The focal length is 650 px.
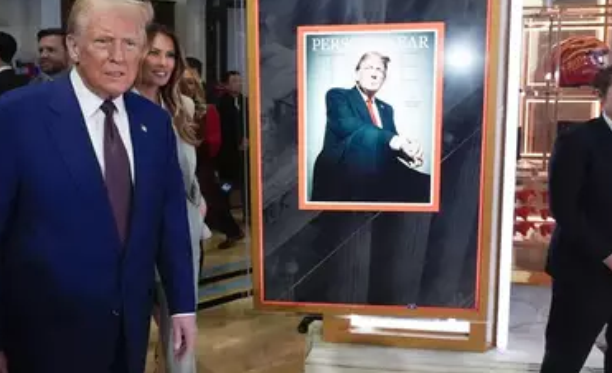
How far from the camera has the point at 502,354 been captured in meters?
2.96

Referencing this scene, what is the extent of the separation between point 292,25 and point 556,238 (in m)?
1.35

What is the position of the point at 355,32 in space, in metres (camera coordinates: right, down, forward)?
(0.20, -0.63, 2.63)

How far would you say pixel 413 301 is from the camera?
9.36 feet

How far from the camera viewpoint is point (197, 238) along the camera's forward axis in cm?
265

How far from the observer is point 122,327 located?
1579 mm

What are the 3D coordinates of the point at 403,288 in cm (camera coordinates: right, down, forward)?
(42, 44, 285)

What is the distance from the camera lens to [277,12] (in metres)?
2.65

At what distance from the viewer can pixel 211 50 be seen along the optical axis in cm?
952

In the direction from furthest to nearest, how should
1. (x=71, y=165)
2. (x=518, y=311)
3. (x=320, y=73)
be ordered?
(x=518, y=311) > (x=320, y=73) > (x=71, y=165)

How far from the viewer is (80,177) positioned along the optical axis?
1471mm

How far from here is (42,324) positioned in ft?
4.92

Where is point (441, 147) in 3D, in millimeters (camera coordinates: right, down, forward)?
(558, -161, 2717)

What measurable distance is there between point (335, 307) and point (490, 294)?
0.67m

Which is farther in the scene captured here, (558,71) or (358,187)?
(558,71)

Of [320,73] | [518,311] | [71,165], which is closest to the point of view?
[71,165]

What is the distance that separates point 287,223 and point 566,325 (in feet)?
3.84

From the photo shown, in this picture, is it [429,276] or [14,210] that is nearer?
[14,210]

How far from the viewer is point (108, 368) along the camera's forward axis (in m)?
1.59

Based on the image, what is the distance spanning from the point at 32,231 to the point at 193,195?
3.57ft

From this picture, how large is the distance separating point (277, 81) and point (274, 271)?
0.83 meters

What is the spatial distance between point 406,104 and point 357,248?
2.12 ft

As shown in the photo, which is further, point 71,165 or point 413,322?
point 413,322
